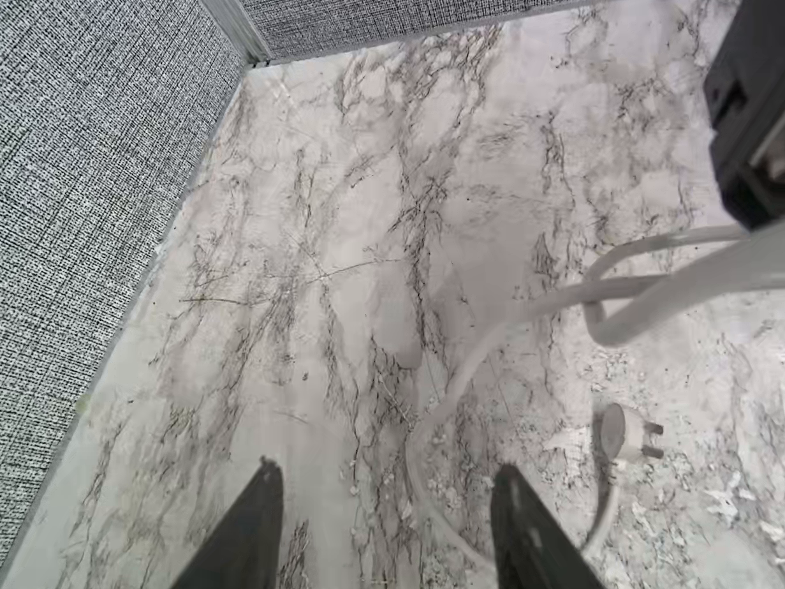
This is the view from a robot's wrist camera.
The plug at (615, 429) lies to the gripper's right.
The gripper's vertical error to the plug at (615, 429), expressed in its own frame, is 15.7 centimeters down.
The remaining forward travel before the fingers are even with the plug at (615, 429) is 15.1 centimeters.
